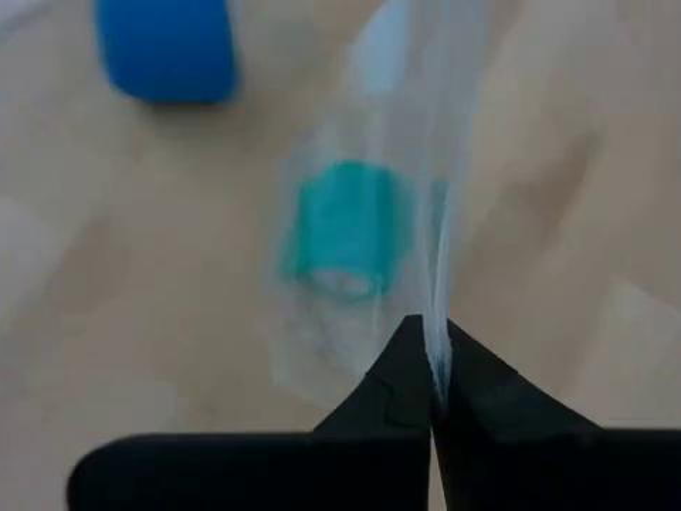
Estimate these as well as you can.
What's the distance to the surface at (298,124) from the camera position in centimeters? Answer: That's 25.1 centimetres.
Give an estimate of the distance between the surface at (91,136) and the surface at (298,124). Give it in centimeters. Answer: approx 10.3 centimetres
How far away from the viewer does the surface at (91,136) sit in centimeters? Answer: Around 24.3 centimetres.
Range to the surface at (227,308) in centimeters? Answer: That's 23.1 centimetres.
how far away is the surface at (510,63) from the camera in this shot
Give it in centimeters. Answer: Maybe 26.7 centimetres.
How far is the surface at (432,61) from me, looking through this camera in centimeters? Answer: The surface at (432,61) sits about 26.5 centimetres away.
